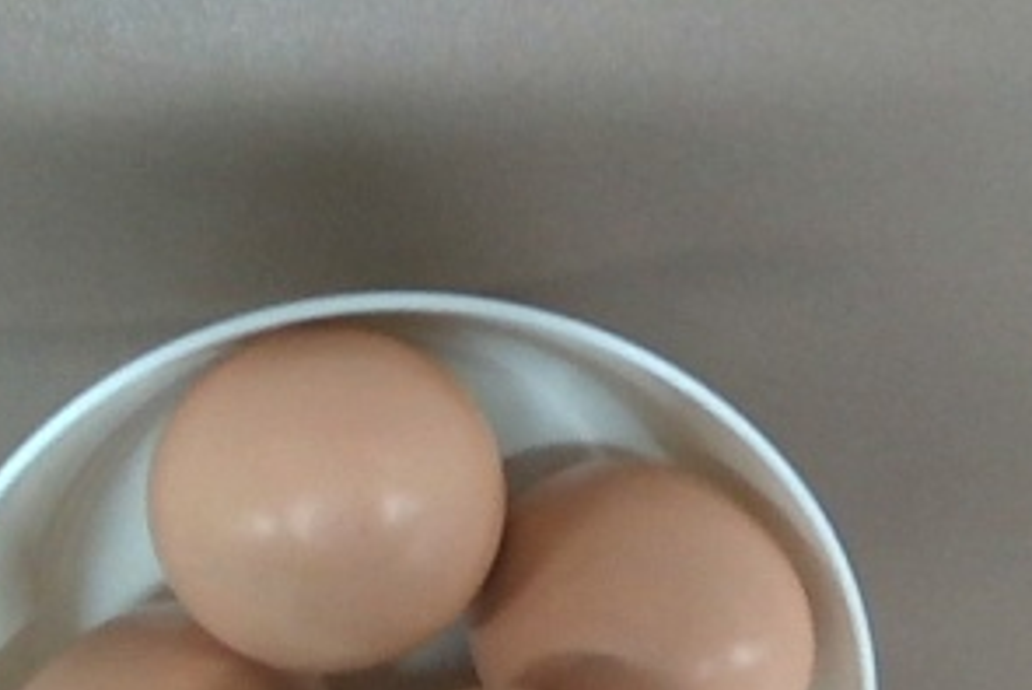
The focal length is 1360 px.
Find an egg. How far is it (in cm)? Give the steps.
Position in the image: (323, 478)
Endpoints: (148, 499), (502, 499)
Size in the image = 502 − 148 = 354 px
Physical size ≈ 4.0 cm
Distance from the camera = focal length × physical size / size in the image = 1360 × 4.0 / 354 = 15.4 cm
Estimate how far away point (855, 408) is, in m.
0.211
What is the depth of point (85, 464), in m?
0.167
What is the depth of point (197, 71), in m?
0.181
